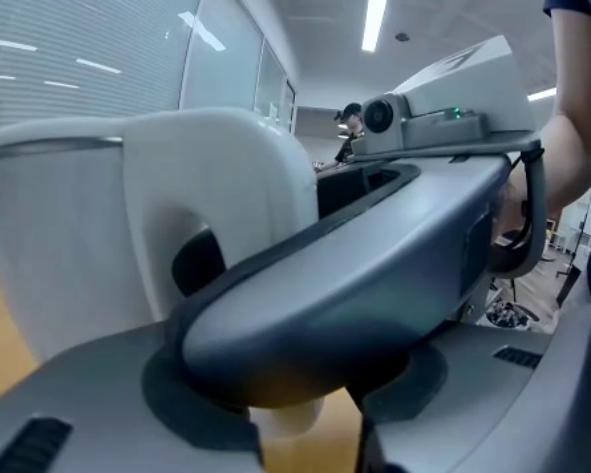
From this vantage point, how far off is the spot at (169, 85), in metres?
Roughly 0.783 m.
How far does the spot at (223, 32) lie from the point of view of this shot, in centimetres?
Roughly 97.0 cm.
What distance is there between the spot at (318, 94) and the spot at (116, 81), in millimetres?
Roughly 3714 mm.
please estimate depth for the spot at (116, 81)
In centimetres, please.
Roughly 50.5 cm.
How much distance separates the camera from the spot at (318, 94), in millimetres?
Roughly 3298 mm.
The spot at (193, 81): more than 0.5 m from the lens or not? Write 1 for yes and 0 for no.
1
